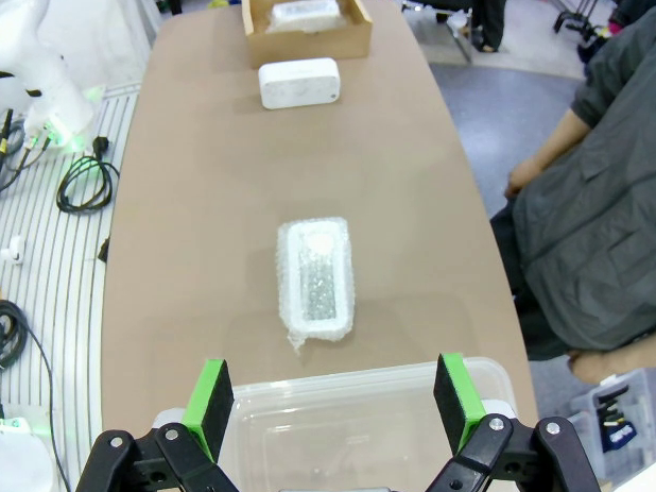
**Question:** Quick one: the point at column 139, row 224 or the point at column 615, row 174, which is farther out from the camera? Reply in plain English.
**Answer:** Of the point at column 615, row 174 and the point at column 139, row 224, the one sitting further away is the point at column 139, row 224.

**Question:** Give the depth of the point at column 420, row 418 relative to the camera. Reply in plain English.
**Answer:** The range from the camera to the point at column 420, row 418 is 17.7 inches.

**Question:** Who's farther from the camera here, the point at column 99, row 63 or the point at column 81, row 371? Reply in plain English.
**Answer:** Of the point at column 99, row 63 and the point at column 81, row 371, the more remote from the camera is the point at column 99, row 63.

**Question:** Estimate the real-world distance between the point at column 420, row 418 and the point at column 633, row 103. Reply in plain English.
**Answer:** Straight-line distance, the point at column 420, row 418 to the point at column 633, row 103: 21.2 inches.

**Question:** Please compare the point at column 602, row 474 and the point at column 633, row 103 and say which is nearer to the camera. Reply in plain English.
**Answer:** Looking at the point at column 602, row 474 and the point at column 633, row 103, the camera sits closer to the point at column 633, row 103.

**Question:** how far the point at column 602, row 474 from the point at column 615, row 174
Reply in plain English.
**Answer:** The estimated distance from the point at column 615, row 174 to the point at column 602, row 474 is 53.8 inches.

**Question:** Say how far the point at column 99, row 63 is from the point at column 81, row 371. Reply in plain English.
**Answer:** The 3D distance between the point at column 99, row 63 and the point at column 81, row 371 comes to 72.2 inches.

